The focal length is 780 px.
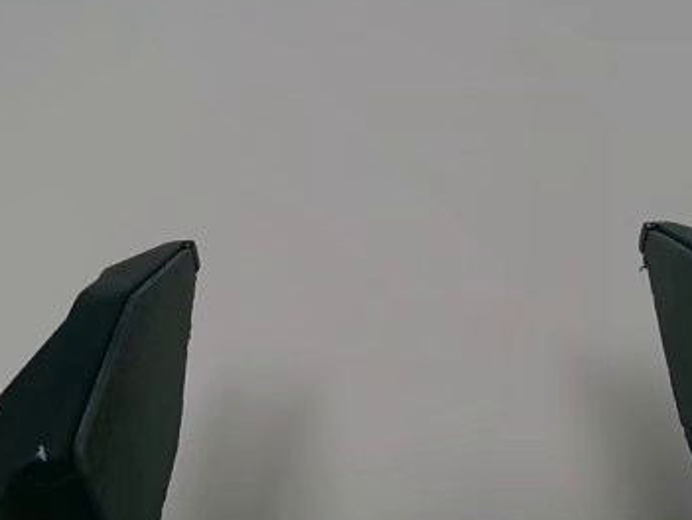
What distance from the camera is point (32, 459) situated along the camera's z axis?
0.252 feet

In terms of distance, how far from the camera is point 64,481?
0.256ft

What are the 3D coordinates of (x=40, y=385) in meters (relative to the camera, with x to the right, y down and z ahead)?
(-0.033, 0.014, 0.086)

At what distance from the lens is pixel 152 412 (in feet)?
0.33

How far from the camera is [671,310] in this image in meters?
0.11

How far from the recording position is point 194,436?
16.3 cm

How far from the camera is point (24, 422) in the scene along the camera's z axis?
0.08m

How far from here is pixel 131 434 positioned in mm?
93

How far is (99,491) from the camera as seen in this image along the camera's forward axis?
8.1 cm

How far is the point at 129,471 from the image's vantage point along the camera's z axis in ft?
0.30
